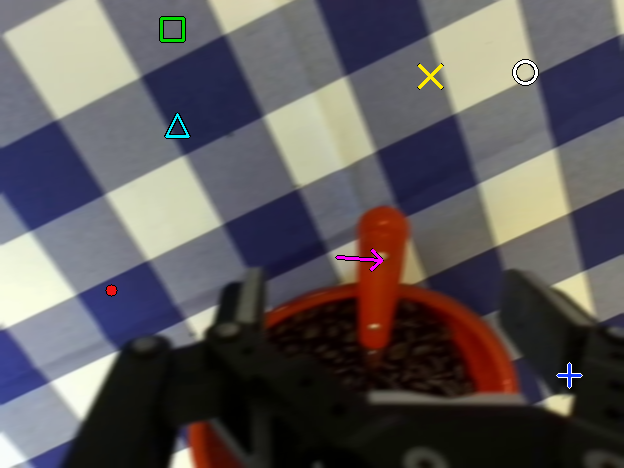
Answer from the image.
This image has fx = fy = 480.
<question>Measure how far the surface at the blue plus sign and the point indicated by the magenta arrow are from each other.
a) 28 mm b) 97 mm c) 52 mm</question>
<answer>b)</answer>
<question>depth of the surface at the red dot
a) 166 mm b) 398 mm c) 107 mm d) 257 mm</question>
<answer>d)</answer>
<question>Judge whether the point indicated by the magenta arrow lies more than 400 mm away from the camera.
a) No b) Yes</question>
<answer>a)</answer>
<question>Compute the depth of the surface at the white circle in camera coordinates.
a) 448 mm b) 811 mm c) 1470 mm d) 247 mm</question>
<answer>d)</answer>
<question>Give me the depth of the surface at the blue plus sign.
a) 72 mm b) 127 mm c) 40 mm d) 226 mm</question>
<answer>b)</answer>
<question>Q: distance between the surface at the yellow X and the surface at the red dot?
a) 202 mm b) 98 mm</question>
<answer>a)</answer>
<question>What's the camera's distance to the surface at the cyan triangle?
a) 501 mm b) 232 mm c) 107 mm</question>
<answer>b)</answer>
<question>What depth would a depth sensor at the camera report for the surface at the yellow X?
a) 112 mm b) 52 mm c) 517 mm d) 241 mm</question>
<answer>d)</answer>
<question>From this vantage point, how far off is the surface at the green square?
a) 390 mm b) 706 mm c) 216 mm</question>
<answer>c)</answer>
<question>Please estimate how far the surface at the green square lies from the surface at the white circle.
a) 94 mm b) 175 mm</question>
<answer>b)</answer>
